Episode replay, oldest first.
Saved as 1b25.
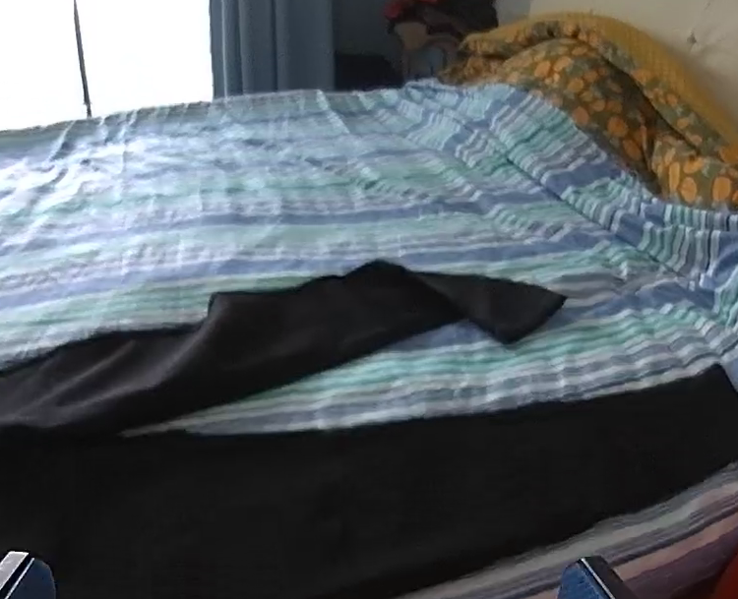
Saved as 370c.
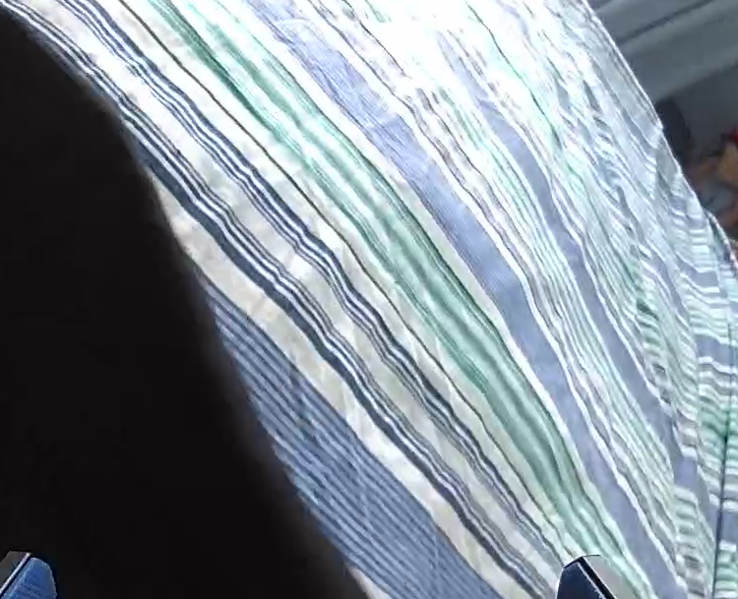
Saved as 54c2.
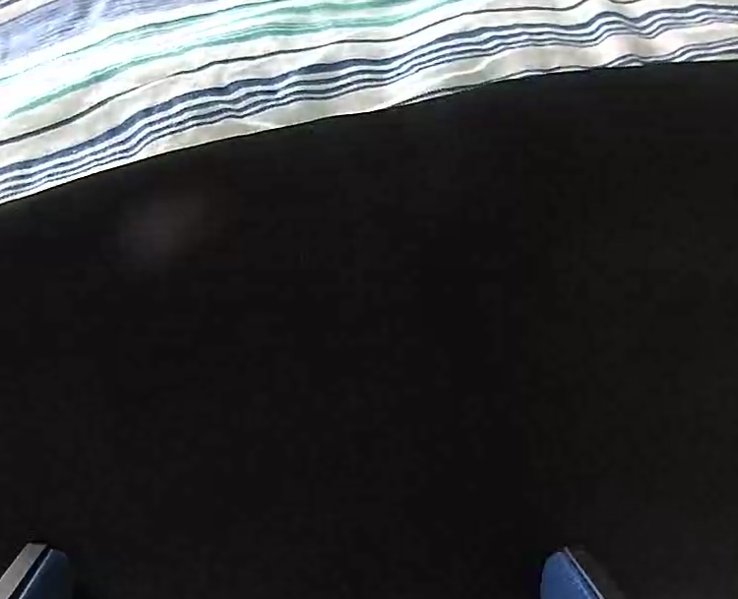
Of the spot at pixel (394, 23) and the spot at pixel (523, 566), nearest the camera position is the spot at pixel (523, 566).
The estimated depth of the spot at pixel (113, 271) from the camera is 14.2 cm.
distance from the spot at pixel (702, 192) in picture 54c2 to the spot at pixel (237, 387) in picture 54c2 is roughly 15.0 cm
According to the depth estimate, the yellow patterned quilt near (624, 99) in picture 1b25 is 123.7 cm from the camera.
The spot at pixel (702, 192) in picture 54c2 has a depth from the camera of 16.9 cm.
